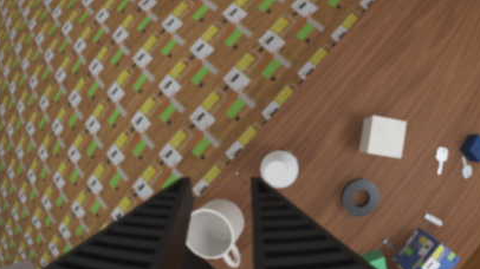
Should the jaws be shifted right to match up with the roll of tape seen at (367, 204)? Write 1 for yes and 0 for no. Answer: 1
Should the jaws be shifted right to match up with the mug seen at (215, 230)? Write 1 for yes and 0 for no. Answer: 0
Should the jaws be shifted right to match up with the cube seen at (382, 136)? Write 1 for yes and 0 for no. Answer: 1
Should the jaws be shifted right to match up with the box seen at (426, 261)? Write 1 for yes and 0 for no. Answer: 1
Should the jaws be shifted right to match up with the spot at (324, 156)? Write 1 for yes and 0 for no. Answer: 1
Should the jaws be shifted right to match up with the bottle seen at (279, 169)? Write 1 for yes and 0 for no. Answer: 1
